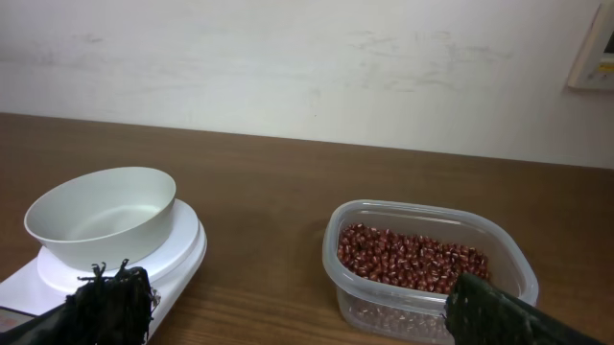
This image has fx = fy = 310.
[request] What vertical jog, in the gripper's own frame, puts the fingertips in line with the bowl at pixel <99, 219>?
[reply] down by 10.9 centimetres
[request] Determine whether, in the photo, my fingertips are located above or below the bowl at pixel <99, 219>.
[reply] below
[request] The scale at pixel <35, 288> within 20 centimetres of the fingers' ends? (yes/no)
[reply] no
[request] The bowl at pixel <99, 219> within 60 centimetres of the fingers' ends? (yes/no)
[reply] yes
